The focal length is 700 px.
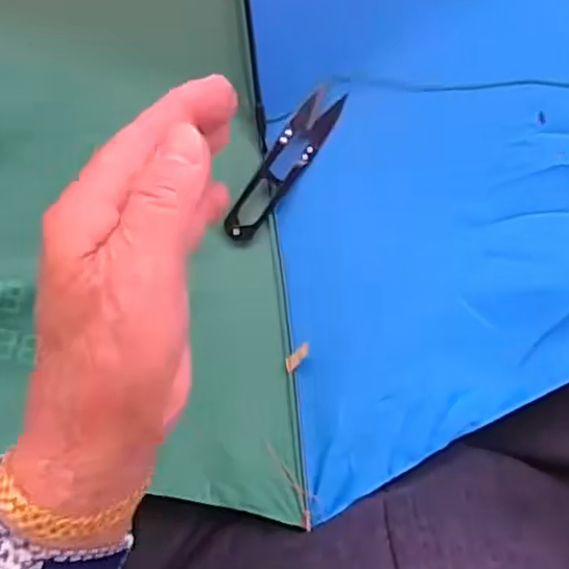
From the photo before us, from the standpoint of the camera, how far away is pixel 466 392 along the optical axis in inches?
14.01

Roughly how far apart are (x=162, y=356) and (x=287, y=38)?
9.12 inches

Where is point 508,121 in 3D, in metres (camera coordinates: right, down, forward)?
(0.125, -0.091, 0.380)

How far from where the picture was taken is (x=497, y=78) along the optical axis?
0.39 m

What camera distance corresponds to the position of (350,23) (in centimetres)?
38.8

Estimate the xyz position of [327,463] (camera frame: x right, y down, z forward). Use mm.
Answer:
(22, 88, 358)

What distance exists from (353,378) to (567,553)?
0.413 ft

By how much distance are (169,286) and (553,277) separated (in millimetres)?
221

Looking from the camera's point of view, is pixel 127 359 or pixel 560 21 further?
pixel 560 21

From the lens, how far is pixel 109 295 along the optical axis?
222mm

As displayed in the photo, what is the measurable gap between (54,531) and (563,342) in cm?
24.8

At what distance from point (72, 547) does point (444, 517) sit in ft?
0.52

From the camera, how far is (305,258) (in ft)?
1.30

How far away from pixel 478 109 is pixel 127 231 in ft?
0.79

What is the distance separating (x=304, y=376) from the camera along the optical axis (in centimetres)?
37.8

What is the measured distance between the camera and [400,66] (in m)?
0.39

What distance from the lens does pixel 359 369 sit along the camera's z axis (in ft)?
1.22

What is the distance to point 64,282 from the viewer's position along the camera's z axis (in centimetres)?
22.3

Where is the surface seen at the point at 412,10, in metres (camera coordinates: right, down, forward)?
(0.074, -0.156, 0.385)

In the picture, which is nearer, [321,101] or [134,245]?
[134,245]

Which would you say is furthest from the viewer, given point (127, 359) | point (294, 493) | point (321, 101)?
point (321, 101)

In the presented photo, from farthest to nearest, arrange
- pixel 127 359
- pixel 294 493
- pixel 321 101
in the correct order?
1. pixel 321 101
2. pixel 294 493
3. pixel 127 359

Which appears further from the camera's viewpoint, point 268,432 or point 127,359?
point 268,432
